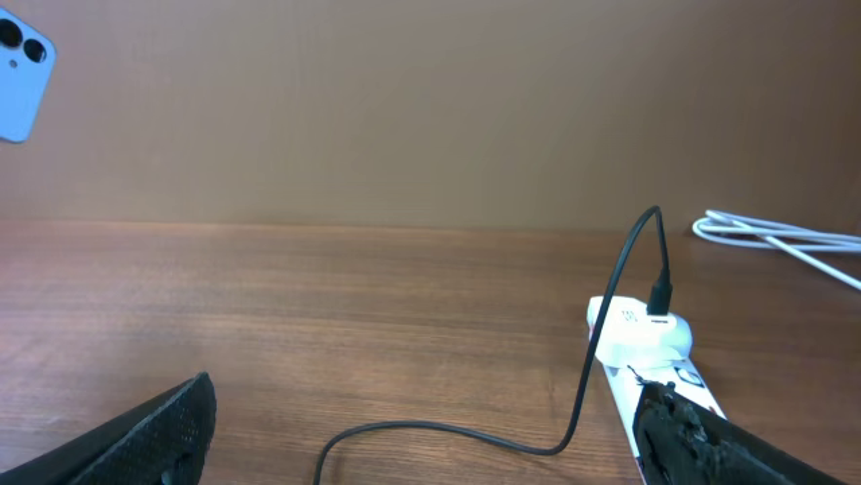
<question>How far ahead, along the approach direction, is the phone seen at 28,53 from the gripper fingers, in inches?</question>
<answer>Around 7.7 inches</answer>
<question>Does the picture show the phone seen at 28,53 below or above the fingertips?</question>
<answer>Above</answer>
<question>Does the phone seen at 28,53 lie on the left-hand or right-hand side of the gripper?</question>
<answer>Left</answer>
